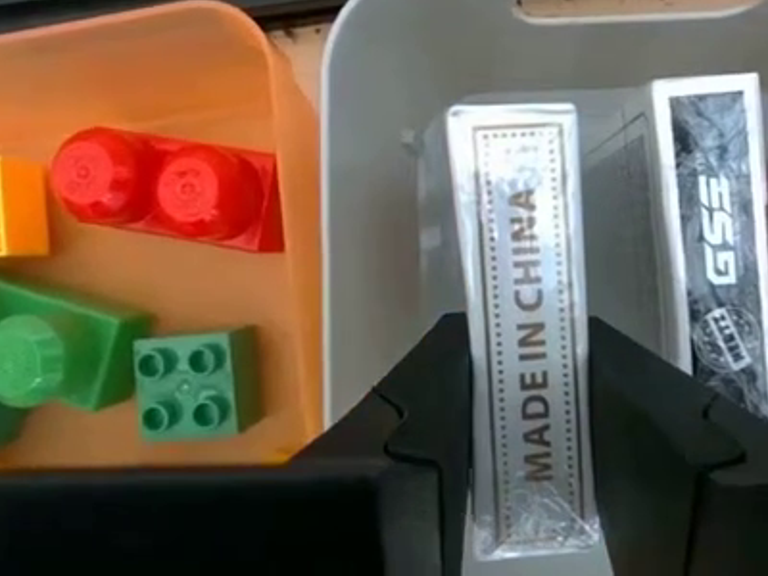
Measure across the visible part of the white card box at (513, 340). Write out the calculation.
Real size ~ 1.8 cm
Edges: (470, 342), (589, 338)
Size in pixels = sqrt((589 - 470)**2 + (342 - 338)**2) = 119 px
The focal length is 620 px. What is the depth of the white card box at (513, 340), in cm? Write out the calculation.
Distance = focal length * real size / size in pixels = 620 * 1.8 / 119 = 9.4 cm
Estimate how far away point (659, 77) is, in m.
0.186
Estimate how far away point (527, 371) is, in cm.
8.8
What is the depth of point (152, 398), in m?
0.189
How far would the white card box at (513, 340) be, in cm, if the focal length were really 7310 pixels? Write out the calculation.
Distance = focal length * real size / size in pixels = 7310 * 1.8 / 119 = 110.6 cm
